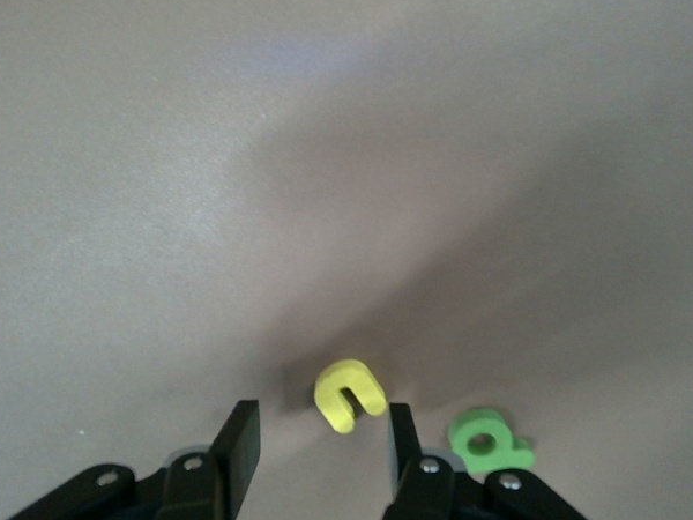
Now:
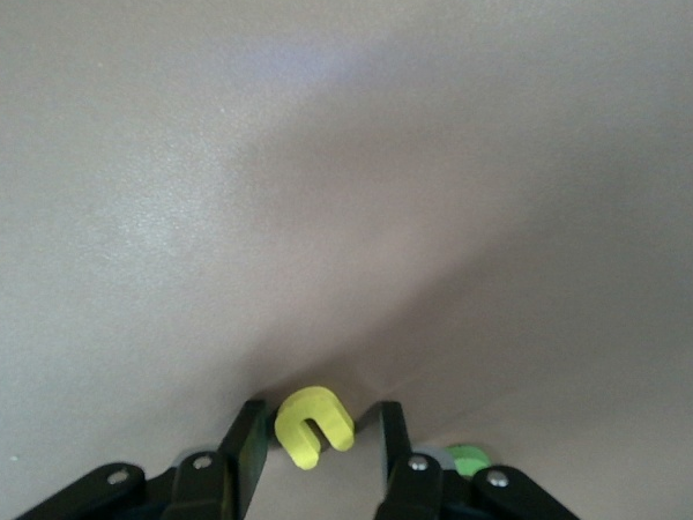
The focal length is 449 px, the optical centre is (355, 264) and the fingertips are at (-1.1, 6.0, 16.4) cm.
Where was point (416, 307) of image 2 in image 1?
[429, 282]
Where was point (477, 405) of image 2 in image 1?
[492, 370]
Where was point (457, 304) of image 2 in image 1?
[466, 278]
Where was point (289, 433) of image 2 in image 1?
[328, 402]
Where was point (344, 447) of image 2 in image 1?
[378, 412]
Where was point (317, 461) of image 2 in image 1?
[353, 426]
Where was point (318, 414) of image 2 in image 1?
[353, 383]
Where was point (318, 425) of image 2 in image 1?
[353, 393]
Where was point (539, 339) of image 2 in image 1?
[544, 307]
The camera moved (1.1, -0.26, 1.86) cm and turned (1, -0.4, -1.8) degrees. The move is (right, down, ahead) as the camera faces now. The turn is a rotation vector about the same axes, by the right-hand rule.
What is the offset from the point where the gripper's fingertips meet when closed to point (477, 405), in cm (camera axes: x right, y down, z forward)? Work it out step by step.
Match in image 1: (492, 370)
Lens distortion: small
Without the rotation = (492, 370) rotated by (-1, 0.4, 1.8) degrees = (492, 383)
Shift in y = 383 − 405 = -22 px
Pixels from centre = 383 − 264 = 119 px
Depth = (focal length × move down − pixels from centre × move ahead) ÷ shift = (449 × (-0.26) − 119 × 1.86) ÷ (-22) = (-116.74 − 221.34) ÷ (-22) = -338.08 ÷ (-22) = 15.4 cm
Right of the camera = (x − centre x) × depth ÷ focal length = (477 − 355) × 15.4 ÷ 449 = 4.2 cm
Down from the camera = (y − centre y) × depth ÷ focal length = (405 − 264) × 15.4 ÷ 449 = 4.8 cm
Offset = (right, down, depth) − fingertips = (4.2, 4.8, 15.4) − (-1.1, 6.0, 16.4) = (5.3, -1.2, -1.0) cm
Between the fingers? no
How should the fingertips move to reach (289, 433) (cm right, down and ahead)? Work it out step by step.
Match in image 1: (328, 402)
Lens distortion: small
Without the rotation = (328, 402) rotated by (-1, 0.4, 1.8) degrees = (327, 410)
Shift in x = 327 − 289 = 38 px
Pixels from centre = 327 − 355 = -28 px
Depth = (focal length × move right − pixels from centre × move ahead) ÷ shift = (449 × 1.1 − (-28) × 1.86) ÷ 38 = (493.9 − (-52.08)) ÷ 38 = 545.98 ÷ 38 = 14.4 cm
Right of the camera = (x − centre x) × depth ÷ focal length = (289 − 355) × 14.4 ÷ 449 = -2.1 cm
Down from the camera = (y − centre y) × depth ÷ focal length = (433 − 264) × 14.4 ÷ 449 = 5.4 cm
Offset = (right, down, depth) − fingertips = (-2.1, 5.4, 14.4) − (-1.1, 6.0, 16.4) = (-1.0, -0.6, -2.0) cm
Between the fingers? yes
